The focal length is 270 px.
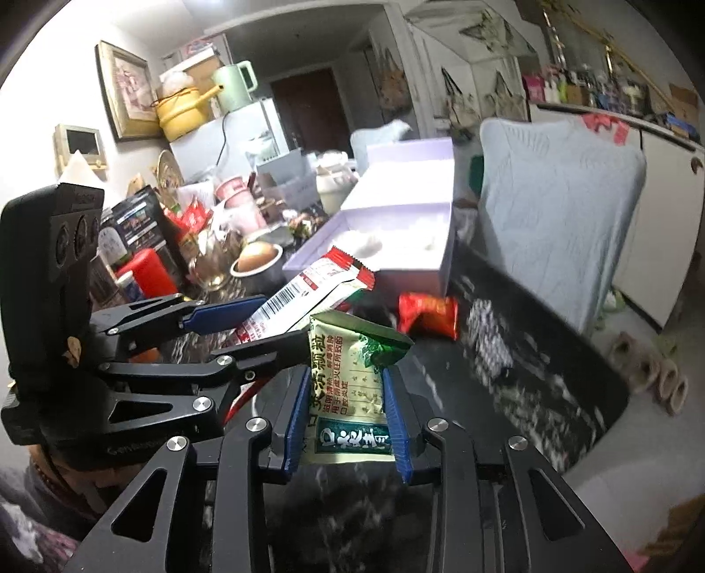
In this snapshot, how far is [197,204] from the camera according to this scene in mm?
637

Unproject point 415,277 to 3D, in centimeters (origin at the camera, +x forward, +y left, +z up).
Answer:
(30.3, -7.7, 2.7)

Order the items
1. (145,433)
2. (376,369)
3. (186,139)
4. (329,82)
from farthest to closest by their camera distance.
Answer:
(329,82) → (186,139) → (376,369) → (145,433)

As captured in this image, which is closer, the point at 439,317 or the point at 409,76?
the point at 439,317

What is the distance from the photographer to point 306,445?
0.318ft

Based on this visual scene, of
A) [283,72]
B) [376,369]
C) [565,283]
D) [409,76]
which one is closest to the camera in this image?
[376,369]

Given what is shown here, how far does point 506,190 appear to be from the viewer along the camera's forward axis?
530mm

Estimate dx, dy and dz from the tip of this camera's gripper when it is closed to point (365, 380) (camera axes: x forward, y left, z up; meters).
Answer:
(-0.016, -0.007, 0.002)

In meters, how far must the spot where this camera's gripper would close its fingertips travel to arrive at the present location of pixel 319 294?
0.052

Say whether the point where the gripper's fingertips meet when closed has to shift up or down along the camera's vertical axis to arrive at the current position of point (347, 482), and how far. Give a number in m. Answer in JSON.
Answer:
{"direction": "down", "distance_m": 0.111}

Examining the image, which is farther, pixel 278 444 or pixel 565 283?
pixel 565 283

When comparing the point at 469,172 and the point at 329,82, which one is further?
the point at 329,82

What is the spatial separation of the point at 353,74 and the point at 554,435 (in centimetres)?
392.1

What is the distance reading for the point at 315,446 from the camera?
0.097 metres

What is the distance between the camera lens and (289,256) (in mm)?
549

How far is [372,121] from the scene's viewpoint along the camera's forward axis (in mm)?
2915

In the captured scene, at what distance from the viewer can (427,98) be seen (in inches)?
62.09

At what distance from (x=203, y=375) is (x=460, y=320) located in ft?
0.900

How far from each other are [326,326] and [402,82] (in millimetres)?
2402

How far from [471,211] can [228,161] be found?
5.955 ft

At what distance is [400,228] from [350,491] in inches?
17.56

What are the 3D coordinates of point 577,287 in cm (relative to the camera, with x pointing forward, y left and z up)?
(38.4, -44.5, 2.6)

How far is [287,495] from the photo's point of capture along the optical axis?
0.597 ft

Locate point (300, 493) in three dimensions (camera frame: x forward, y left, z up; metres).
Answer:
(0.182, 0.039, -0.161)

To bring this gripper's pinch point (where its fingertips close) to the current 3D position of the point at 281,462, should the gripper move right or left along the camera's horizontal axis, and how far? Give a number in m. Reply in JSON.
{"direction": "left", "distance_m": 0.020}

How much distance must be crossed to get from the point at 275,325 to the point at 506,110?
2.676 m

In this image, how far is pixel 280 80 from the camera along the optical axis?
2.798 metres
